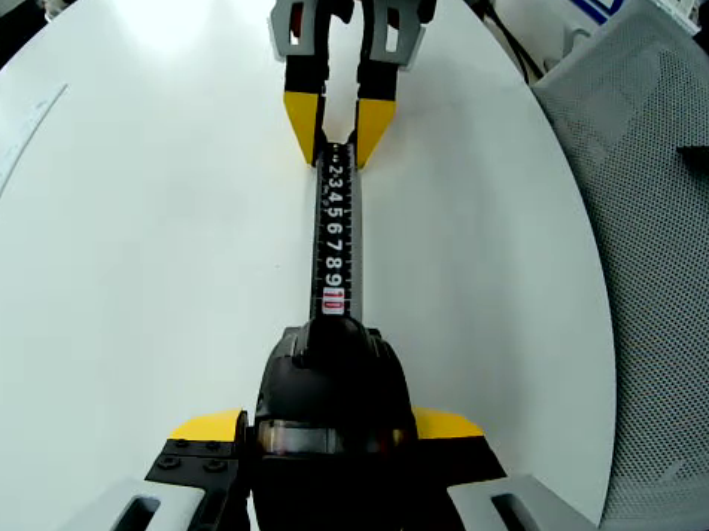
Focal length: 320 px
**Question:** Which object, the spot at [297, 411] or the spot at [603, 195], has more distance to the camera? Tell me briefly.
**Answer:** The spot at [603, 195] is further away.

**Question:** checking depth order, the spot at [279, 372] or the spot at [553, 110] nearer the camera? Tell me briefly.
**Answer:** The spot at [279, 372] is nearer the lens.

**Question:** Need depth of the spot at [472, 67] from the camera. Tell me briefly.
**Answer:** Its depth is about 25.4 centimeters.

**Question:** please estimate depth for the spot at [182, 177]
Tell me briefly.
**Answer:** Close to 19.3 centimeters.

